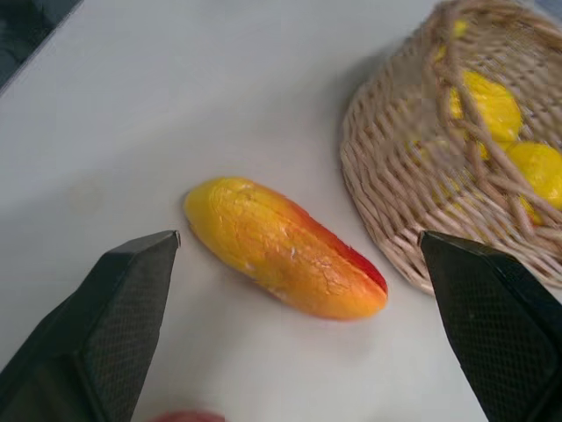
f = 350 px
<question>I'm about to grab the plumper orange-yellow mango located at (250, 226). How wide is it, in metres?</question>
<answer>Roughly 0.040 metres</answer>
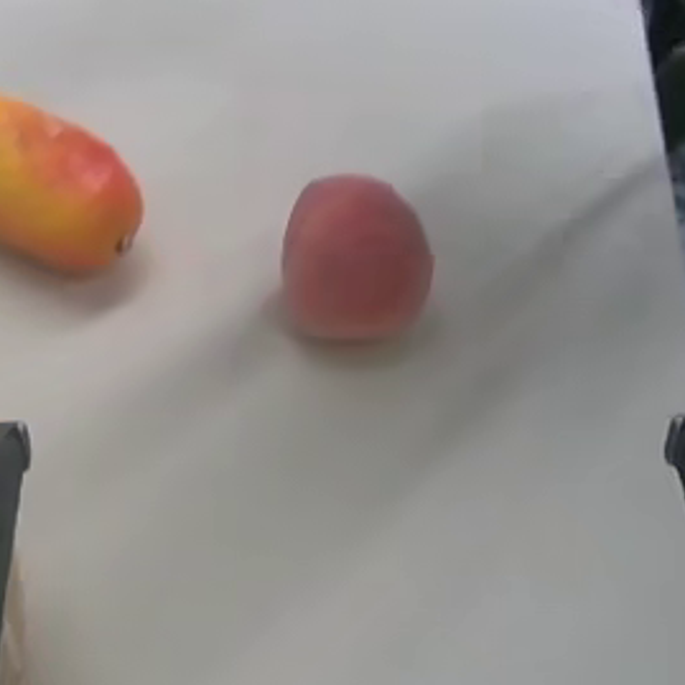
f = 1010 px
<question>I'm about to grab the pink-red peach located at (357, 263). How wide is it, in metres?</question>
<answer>Roughly 0.051 metres</answer>
